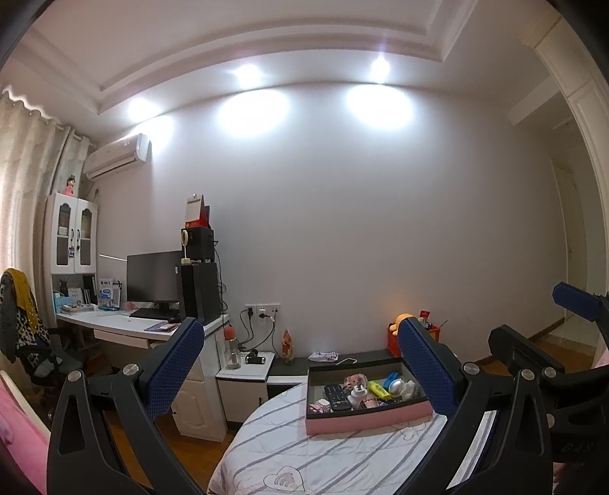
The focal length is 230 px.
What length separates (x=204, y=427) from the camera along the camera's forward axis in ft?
3.276

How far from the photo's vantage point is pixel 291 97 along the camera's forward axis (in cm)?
165.1

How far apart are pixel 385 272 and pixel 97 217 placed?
2662 mm

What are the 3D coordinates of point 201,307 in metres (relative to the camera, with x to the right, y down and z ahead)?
(-0.559, 0.329, 1.241)

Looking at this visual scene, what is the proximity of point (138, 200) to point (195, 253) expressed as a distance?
0.965 metres

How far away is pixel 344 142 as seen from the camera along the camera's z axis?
160.2cm

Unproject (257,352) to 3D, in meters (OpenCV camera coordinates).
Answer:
(-0.275, 0.684, 1.453)

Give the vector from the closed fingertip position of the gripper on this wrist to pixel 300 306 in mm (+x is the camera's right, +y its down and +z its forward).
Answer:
(16, 338, 1416)

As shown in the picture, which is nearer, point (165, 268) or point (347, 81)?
point (165, 268)

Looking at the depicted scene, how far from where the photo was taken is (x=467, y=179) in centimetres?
154.2

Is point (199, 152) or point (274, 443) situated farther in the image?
point (199, 152)

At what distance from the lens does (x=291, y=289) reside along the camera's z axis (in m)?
1.555

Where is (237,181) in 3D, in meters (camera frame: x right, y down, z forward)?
(-0.442, -0.503, 1.620)

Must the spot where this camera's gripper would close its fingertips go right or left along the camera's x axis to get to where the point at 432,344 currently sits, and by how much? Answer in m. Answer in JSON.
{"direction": "right", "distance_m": 0.055}

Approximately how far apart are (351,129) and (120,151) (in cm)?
203.0

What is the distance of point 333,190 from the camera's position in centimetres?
158.2

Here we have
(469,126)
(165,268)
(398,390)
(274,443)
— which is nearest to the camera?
(274,443)

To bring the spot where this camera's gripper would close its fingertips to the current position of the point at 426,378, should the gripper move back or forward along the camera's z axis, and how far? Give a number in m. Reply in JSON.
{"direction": "back", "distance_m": 0.056}

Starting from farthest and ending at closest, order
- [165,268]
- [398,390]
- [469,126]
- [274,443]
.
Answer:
[469,126]
[165,268]
[398,390]
[274,443]

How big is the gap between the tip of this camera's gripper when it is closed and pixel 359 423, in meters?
0.418

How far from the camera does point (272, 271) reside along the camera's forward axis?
1.568m

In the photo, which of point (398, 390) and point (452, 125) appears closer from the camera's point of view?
point (398, 390)

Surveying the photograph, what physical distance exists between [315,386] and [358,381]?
0.131 m

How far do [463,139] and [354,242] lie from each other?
145.8cm

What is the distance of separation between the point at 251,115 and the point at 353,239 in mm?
1268

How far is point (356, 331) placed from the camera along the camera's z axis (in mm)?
1519

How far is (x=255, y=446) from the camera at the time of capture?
1.092 feet
